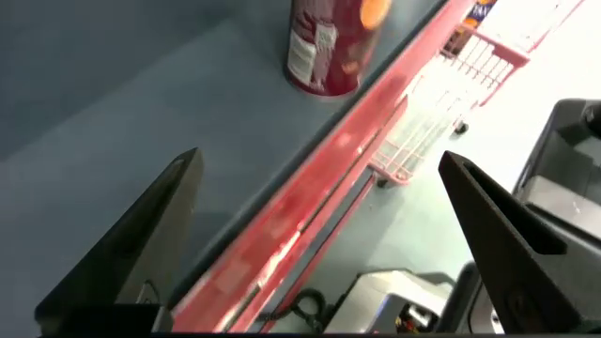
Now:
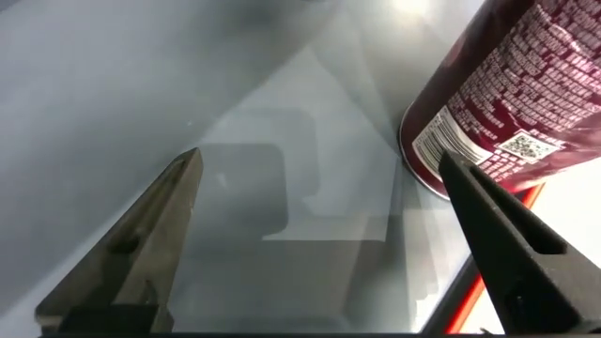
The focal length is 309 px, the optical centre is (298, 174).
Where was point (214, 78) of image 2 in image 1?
[185, 21]
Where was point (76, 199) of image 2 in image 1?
[93, 78]
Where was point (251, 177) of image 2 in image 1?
[208, 70]
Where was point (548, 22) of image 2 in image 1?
out of view
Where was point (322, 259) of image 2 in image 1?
[251, 107]
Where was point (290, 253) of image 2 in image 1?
[231, 104]
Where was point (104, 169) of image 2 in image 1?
[112, 64]
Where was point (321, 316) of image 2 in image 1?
[249, 133]
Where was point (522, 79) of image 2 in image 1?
out of view
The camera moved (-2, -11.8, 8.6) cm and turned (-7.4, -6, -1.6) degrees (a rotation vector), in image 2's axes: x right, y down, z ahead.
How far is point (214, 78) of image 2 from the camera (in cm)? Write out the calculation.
In image 1: (185, 21)
Lens distortion: small
Corrected for the turn = (185, 21) rotated by (7.4, 6, 1.6) degrees = (218, -29)
Parallax in y = -29 - 78 = -107 px
Pixels from centre = -29 - 174 = -203 px
Depth = (focal length * move down - pixels from centre * move ahead) / parallax = (309 * (-11.8) - (-203) * 8.6) / (-107) = (-3646.2 - (-1745.8)) / (-107) = -1900.4 / (-107) = 17.8 cm
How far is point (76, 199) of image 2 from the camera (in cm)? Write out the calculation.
In image 1: (93, 78)
Lens distortion: small
Corrected for the turn = (93, 78) rotated by (7.4, 6, 1.6) degrees = (131, 34)
Parallax in y = 34 - 199 = -165 px
Pixels from centre = 34 - 174 = -140 px
Depth = (focal length * move down - pixels from centre * move ahead) / parallax = (309 * (-11.8) - (-140) * 8.6) / (-165) = (-3646.2 - (-1204)) / (-165) = -2442.2 / (-165) = 14.8 cm
